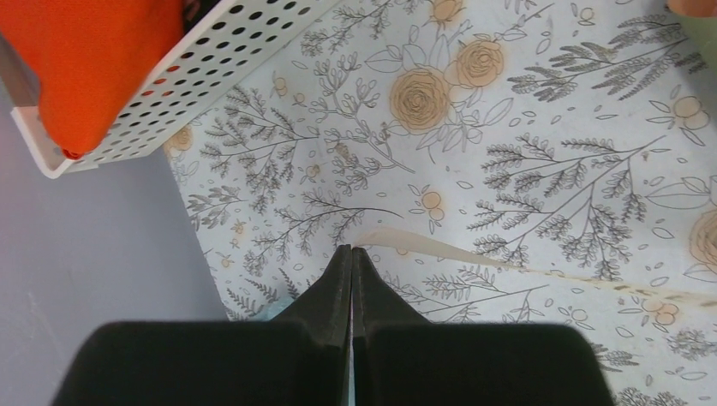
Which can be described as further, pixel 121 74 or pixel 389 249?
pixel 389 249

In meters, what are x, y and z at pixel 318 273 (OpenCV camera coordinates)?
(-0.033, 0.058, 0.299)

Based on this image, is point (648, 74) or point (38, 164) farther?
point (38, 164)

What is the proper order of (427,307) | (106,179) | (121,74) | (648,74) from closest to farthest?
(648,74)
(121,74)
(427,307)
(106,179)

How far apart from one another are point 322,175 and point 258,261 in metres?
0.106

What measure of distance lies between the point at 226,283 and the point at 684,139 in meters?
0.351

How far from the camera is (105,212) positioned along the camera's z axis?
329mm

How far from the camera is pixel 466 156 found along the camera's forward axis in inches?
9.04

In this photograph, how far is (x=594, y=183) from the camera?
203mm

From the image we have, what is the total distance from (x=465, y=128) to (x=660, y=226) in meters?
0.117

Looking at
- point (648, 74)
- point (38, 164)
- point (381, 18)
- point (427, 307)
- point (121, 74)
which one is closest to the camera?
point (648, 74)

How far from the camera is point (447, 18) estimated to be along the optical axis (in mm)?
217

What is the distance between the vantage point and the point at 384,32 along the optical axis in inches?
9.24

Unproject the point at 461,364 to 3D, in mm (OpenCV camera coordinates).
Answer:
(9, 14, 31)

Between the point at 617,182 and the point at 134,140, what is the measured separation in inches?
13.41

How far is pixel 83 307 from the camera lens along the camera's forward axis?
0.298 m

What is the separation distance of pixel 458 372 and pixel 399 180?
223 mm

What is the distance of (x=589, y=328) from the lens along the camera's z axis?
220 mm

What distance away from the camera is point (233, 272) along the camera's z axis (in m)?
0.342

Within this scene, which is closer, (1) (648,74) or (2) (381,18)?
(1) (648,74)

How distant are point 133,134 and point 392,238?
21.6 cm

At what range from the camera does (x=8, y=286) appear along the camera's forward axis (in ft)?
0.861

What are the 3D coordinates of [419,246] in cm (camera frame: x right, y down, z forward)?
(4.2, 3.0, 25.6)
